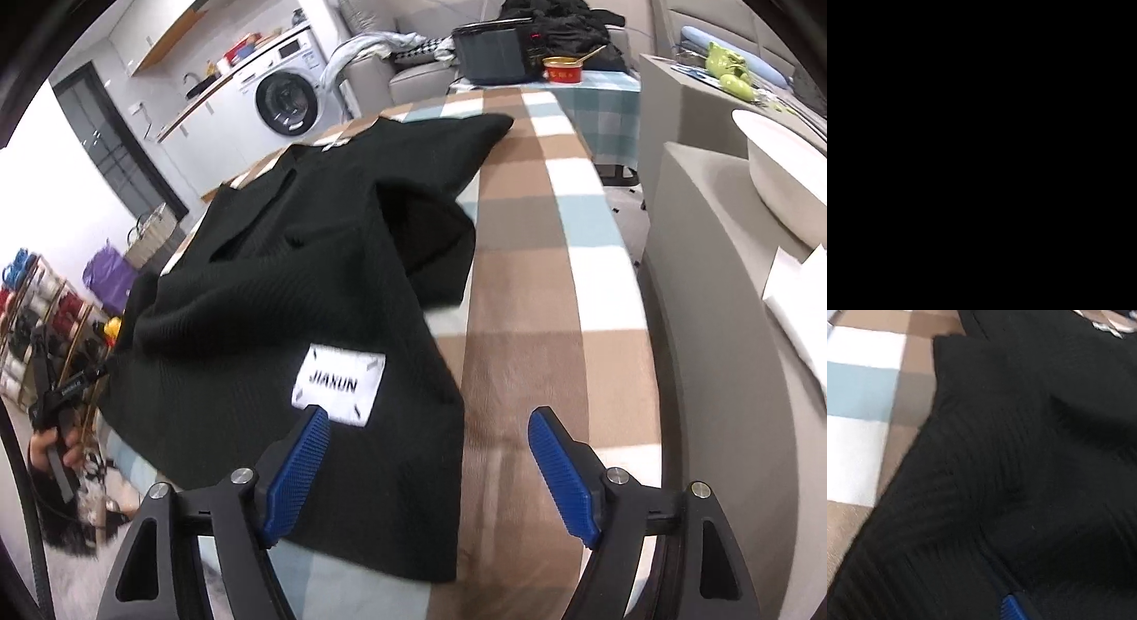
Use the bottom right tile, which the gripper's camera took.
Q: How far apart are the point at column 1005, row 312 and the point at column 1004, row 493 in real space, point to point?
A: Approximately 26.9 centimeters.
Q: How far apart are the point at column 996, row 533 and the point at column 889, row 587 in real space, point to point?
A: Approximately 6.1 centimeters.
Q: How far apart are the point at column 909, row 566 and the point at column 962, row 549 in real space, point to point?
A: Approximately 2.9 centimeters.
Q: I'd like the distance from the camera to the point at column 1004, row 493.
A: 17.4 centimeters from the camera.
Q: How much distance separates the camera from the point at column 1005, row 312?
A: Maybe 36.8 centimeters.
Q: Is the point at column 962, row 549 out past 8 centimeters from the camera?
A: yes
